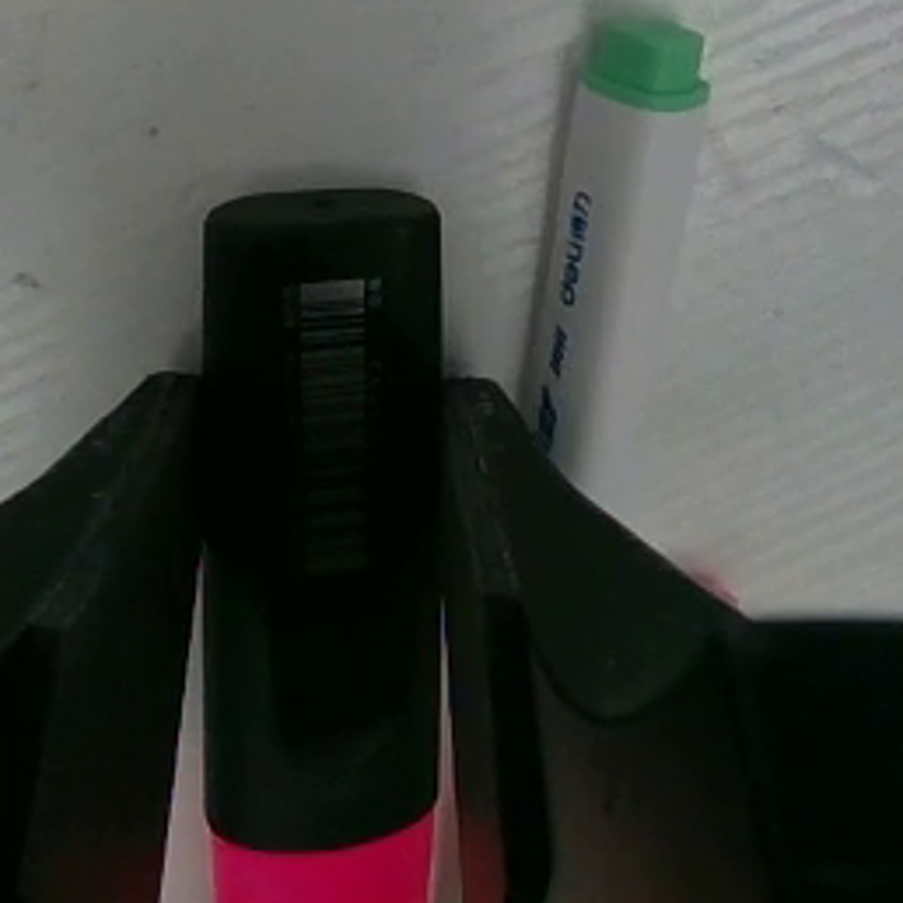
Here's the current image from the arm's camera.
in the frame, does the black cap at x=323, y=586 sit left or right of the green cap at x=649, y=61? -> left
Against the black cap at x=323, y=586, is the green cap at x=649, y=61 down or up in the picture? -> up
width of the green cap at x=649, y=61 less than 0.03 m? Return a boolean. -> true
